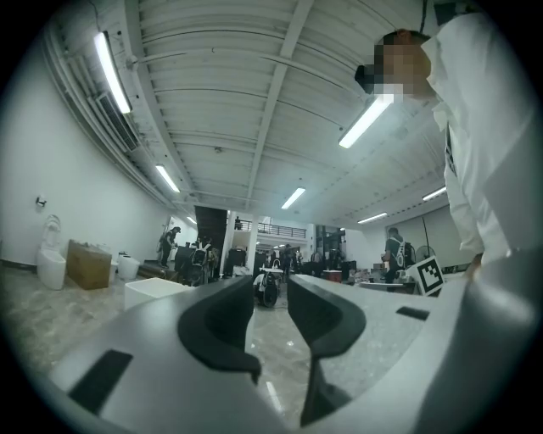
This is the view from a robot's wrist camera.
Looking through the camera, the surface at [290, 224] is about 5.92 m away.
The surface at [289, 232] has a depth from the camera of 5.78 m.
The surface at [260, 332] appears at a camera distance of 1.58 m.
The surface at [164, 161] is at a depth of 2.37 m.
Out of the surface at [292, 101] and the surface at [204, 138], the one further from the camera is the surface at [204, 138].
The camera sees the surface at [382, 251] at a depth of 4.33 m.
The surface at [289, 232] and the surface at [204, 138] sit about 4.90 m from each other.
